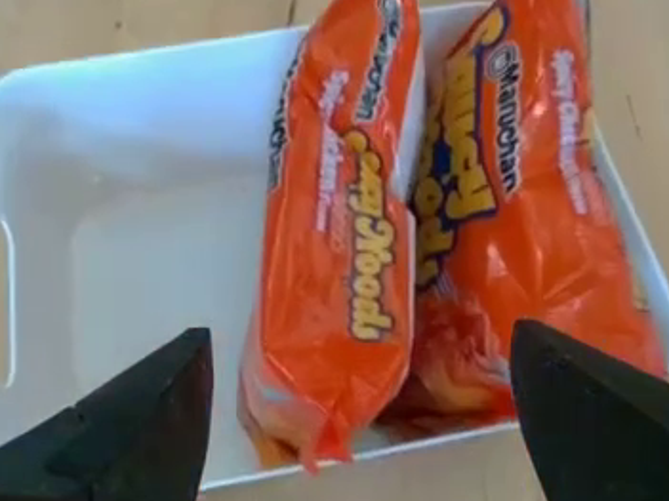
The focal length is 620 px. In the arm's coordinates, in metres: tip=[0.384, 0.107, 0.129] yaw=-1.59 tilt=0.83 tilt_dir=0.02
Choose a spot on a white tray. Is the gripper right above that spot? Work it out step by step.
White tray: pixel (69, 164)
Going straight down, the gripper lands at: (352, 401)
Gap right in the image ~ -0.109 m
Gap up in the image ~ 0.118 m
Image right, in the arm's axes = (cos(yaw), sin(yaw)) = (cos(-1.59), sin(-1.59)) = (-0.019, -1.000)
Image up, in the arm's axes = (-sin(yaw), cos(yaw)) = (1.000, -0.019)
Move = gap right * image right + gap up * image up = -0.109 * (-0.019, -1.000) + 0.118 * (1.000, -0.019) = (0.120, 0.107) m
New position = tip + move = (0.384, 0.107) + (0.120, 0.107) = (0.504, 0.214) m
Length of the move = sqrt(0.120**2 + 0.107**2) = 0.161 m
Lined up (within 0.02 m)? 0.161 >= 0.02, so no
